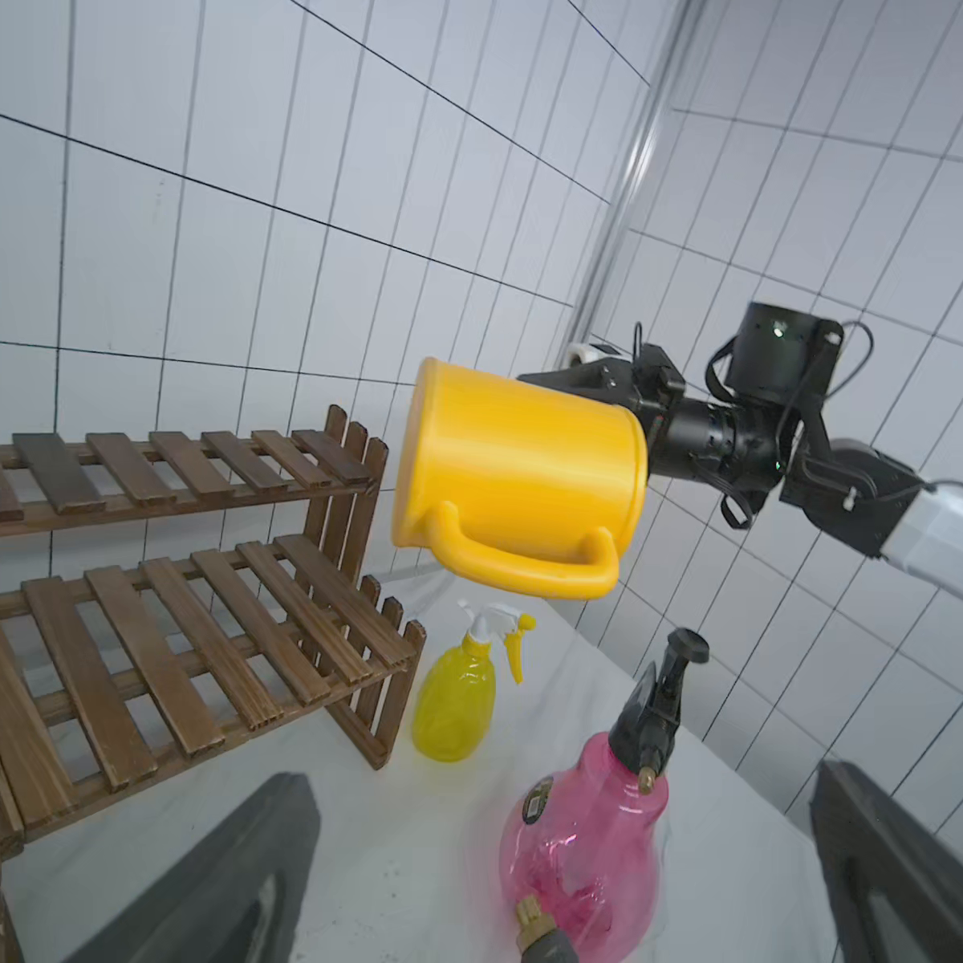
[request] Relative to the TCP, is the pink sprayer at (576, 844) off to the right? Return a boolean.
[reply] true
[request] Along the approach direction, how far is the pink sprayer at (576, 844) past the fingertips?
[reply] 20.9 centimeters
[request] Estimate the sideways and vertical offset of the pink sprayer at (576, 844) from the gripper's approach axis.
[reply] 2.9 centimeters to the right and 36.0 centimeters down
